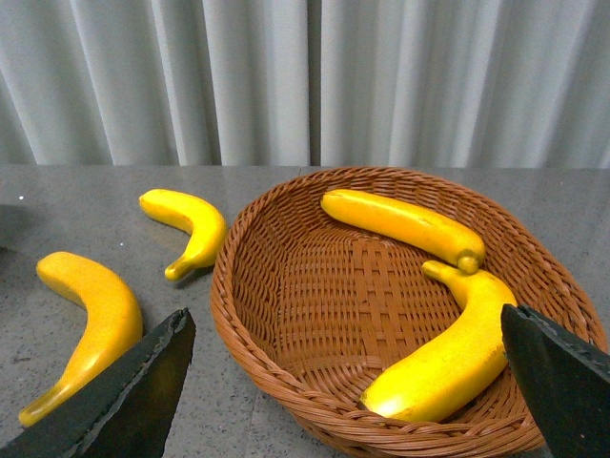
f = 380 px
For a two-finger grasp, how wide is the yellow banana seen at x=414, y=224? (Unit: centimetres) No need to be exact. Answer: The yellow banana seen at x=414, y=224: about 4 cm.
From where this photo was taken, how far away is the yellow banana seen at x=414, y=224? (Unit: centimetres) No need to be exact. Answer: The yellow banana seen at x=414, y=224 sits about 38 cm away.
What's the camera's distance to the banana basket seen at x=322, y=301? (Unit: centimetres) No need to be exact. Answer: 33 cm or so.
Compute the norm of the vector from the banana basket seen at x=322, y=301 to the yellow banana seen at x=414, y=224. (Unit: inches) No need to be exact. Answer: Best guess: 5 in.
